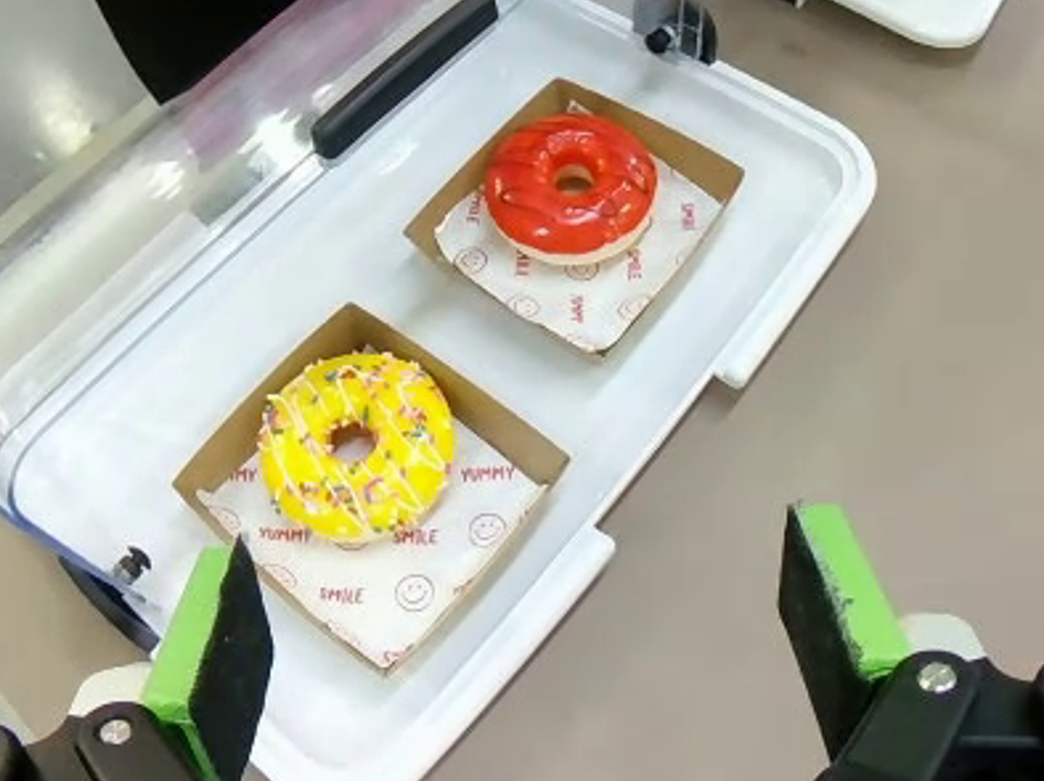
Question: Compute the depth of the yellow donut near <374, 395> in camera coordinates.
Answer: About 444 millimeters.

Question: The red-glazed donut near <568, 183> is how far from the camera?
Answer: It's roughly 518 millimeters from the lens.

Question: From this photo, how wide is the red-glazed donut near <568, 183>?
Answer: Maybe 90 millimeters.

Question: Check whether the width of the yellow donut near <374, 395> is under 40 millimeters. Return a boolean.
Answer: false

